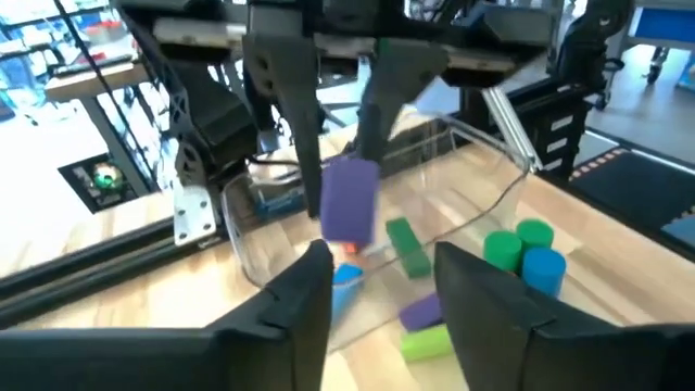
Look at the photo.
- How far is the green block @ (416,264) from me, looking through this camera (inches)? Answer in a sentence.
- It's roughly 14.1 inches from the lens.
- How far does the camera sit from the purple block @ (351,174) (inches)? Tell me briefly.
- Close to 5.5 inches.
- What is the longest measurement of the purple block @ (351,174) (inches)? Tell me briefly.
- Somewhere around 1.3 inches.
- From this photo, how wide is the purple block @ (351,174) (inches)? Tell me briefly.
- About 0.8 inches, judging by the image.
